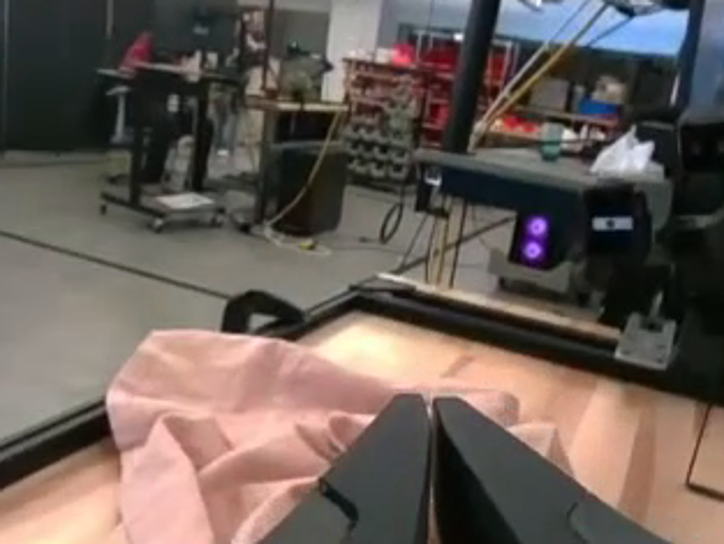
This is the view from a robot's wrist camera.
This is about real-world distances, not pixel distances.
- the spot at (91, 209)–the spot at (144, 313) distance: 1.36m
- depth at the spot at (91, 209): 3.66m
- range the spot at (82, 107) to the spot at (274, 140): 1.26m
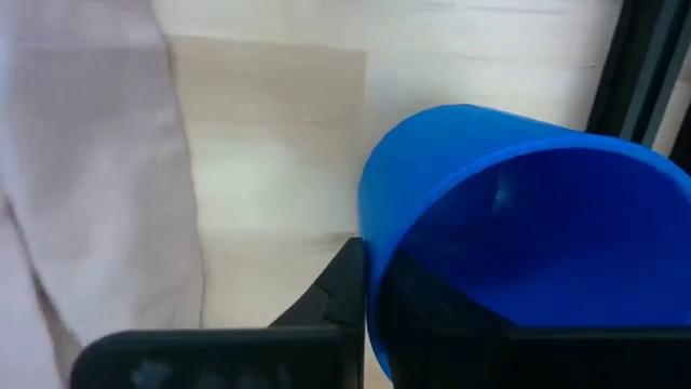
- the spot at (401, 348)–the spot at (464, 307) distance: 0.02m
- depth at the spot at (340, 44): 0.16m
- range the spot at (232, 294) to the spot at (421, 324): 0.15m
